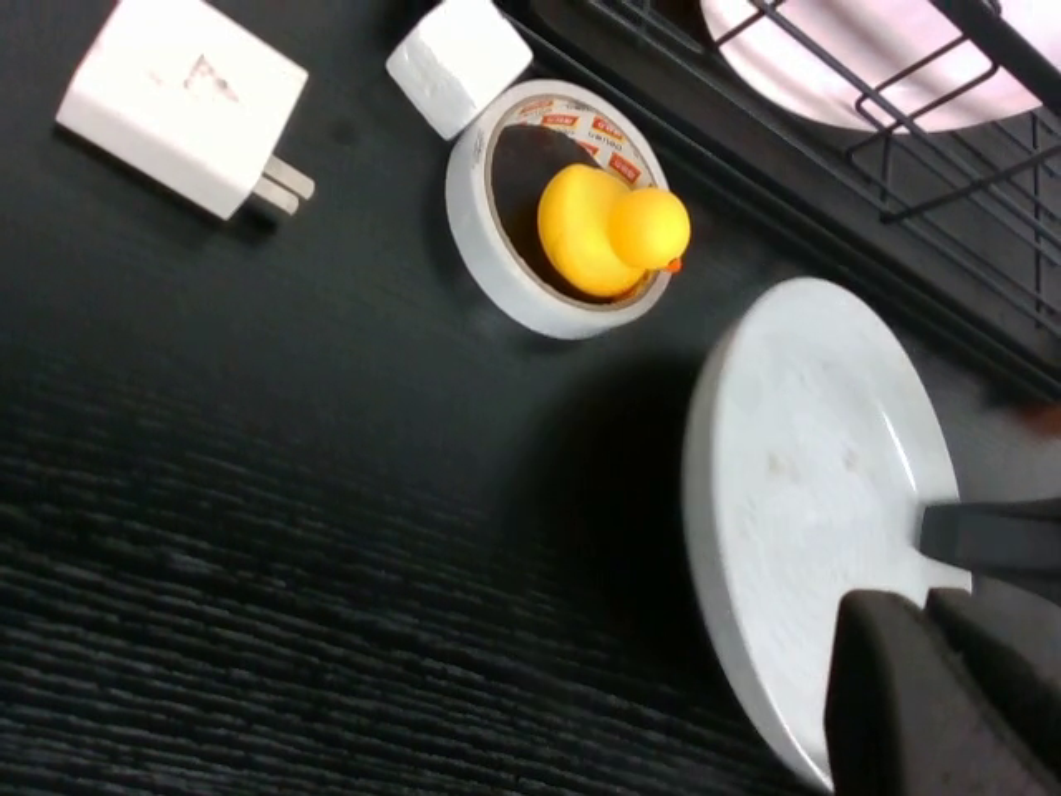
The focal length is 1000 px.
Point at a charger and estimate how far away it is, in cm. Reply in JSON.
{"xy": [178, 92], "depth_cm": 27.8}
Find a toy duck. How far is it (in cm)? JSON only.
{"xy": [605, 231], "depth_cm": 36.2}
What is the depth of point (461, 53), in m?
0.343
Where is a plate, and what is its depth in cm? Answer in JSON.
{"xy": [816, 448], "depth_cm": 43.1}
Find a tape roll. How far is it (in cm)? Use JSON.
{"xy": [561, 106], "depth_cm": 38.3}
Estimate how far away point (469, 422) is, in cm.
34.3
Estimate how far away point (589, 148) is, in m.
0.401
